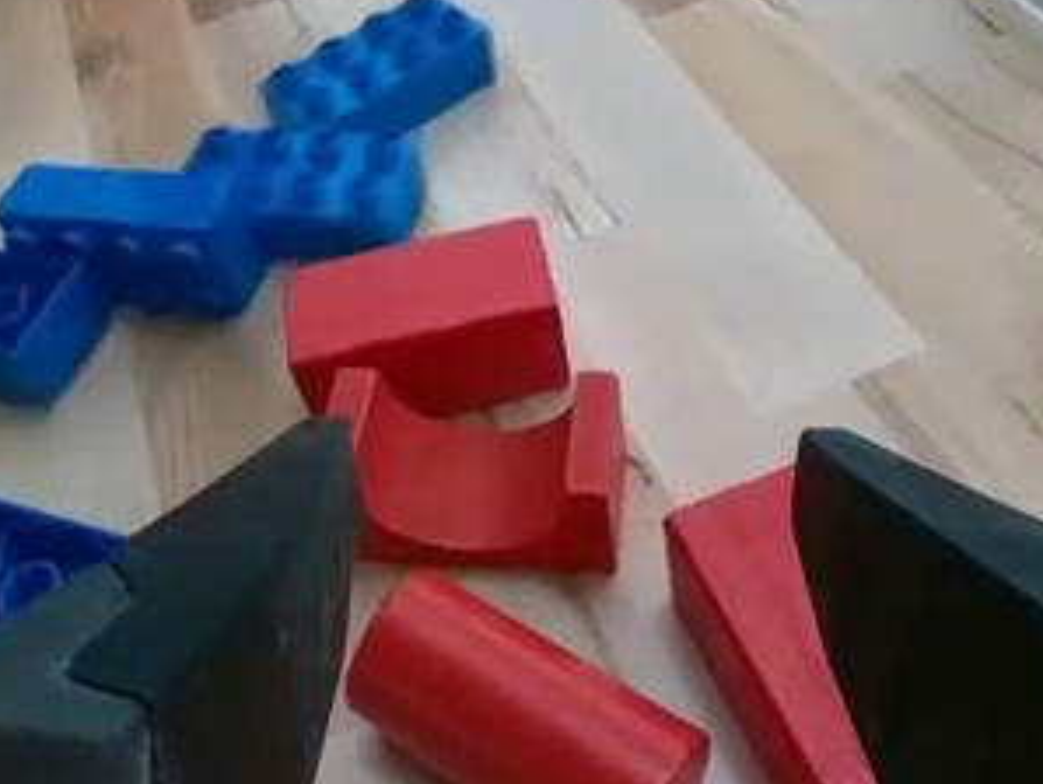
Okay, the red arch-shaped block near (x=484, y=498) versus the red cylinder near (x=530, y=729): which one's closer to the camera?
The red cylinder
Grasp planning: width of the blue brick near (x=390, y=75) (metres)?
0.035 metres
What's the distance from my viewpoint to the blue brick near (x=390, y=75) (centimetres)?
33.3 centimetres
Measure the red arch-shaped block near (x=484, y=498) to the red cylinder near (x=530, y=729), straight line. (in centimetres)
5.9 centimetres
